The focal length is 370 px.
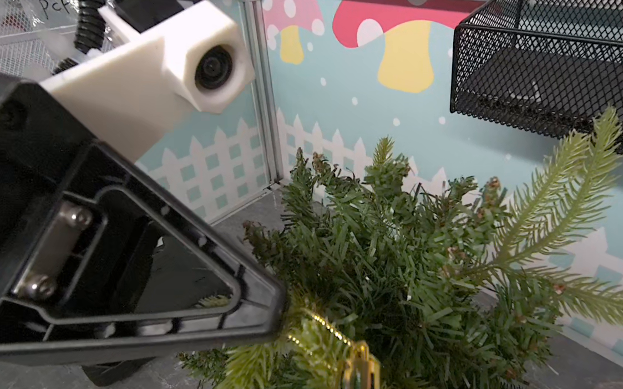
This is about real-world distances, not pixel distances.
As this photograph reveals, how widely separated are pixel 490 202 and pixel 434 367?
0.263 ft

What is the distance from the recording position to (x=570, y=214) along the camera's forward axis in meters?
0.189

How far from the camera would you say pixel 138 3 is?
0.170m

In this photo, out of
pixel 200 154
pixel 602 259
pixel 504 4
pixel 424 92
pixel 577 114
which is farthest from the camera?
pixel 200 154

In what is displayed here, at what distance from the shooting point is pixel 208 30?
0.157 metres

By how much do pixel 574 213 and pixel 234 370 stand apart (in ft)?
0.606

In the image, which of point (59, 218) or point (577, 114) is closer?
point (59, 218)

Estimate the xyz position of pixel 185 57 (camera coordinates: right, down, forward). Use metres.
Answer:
(-0.048, -0.049, 0.155)

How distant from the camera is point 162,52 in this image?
16.0cm

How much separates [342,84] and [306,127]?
15.8 cm

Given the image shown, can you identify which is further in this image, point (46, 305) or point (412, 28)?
point (412, 28)

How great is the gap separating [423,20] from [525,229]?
455mm

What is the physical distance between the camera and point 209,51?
167 millimetres

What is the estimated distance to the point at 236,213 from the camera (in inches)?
33.57

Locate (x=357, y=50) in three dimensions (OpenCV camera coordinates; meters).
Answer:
(0.086, -0.237, 0.675)

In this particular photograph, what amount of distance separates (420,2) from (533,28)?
18.4 cm

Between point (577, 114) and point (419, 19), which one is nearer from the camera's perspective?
point (577, 114)

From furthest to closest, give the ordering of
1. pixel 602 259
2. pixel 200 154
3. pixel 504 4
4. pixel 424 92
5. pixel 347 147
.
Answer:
1. pixel 200 154
2. pixel 347 147
3. pixel 424 92
4. pixel 602 259
5. pixel 504 4

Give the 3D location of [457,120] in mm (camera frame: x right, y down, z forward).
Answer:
(233, -108, 578)

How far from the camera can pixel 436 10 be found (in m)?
0.545

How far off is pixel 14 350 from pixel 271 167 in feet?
2.915

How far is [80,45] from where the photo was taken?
0.559 ft

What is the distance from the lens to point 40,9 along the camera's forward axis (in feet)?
1.778
